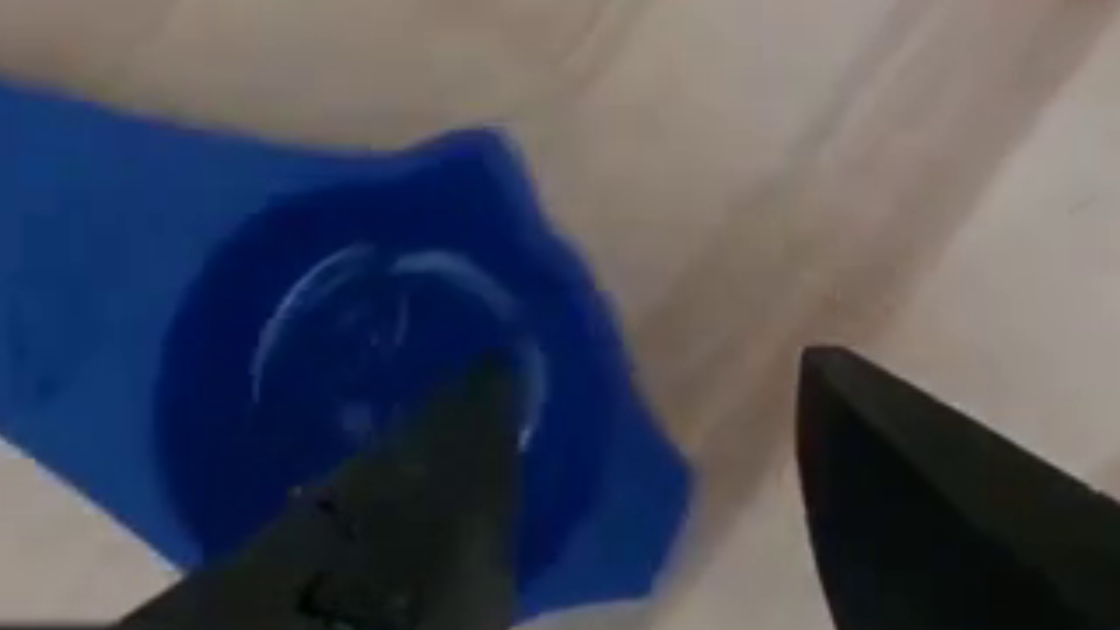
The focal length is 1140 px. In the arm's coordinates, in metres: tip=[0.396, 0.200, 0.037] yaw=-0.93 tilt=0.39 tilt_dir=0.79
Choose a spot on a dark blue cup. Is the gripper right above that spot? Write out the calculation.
Dark blue cup: pixel (295, 351)
Going straight down, the gripper lands at: (653, 384)
Gap right in the image ≈ -0.040 m
Gap up in the image ≈ 0.001 m
Image right, in the arm's axes = (cos(yaw), sin(yaw)) = (cos(-0.93), sin(-0.93)) = (0.598, -0.802)
Image up, in the arm's axes = (-sin(yaw), cos(yaw)) = (0.802, 0.598)
Move = gap right × image right + gap up × image up = -0.040 × (0.598, -0.802) + 0.001 × (0.802, 0.598) = (-0.023, 0.033) m
New position = tip + move = (0.396, 0.200) + (-0.023, 0.033) = (0.373, 0.233) m
Length of the move = √((-0.023)² + 0.033²) = 0.040 m
Lined up (within 0.02 m)? 0.040 ≥ 0.02, so no
